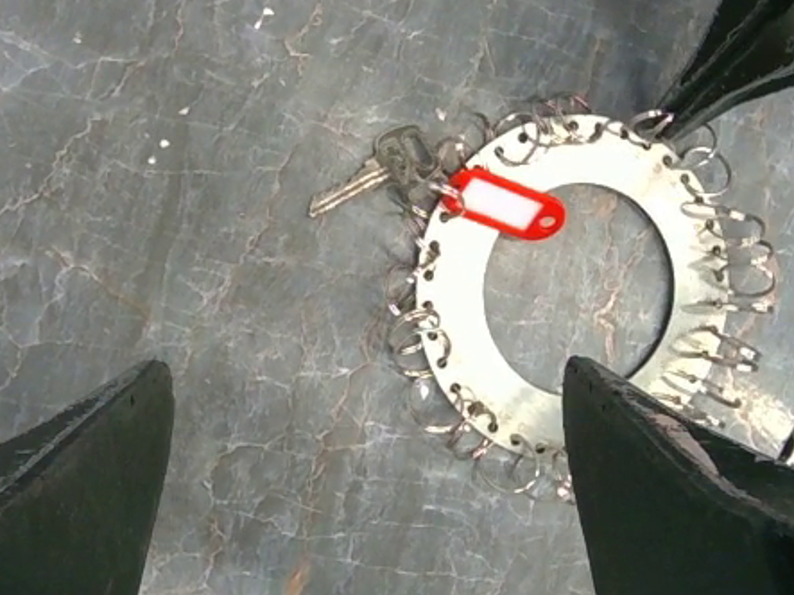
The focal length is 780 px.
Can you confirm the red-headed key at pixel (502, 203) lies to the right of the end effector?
Yes.

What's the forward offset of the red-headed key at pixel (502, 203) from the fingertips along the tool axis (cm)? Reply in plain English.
12.5 cm forward.

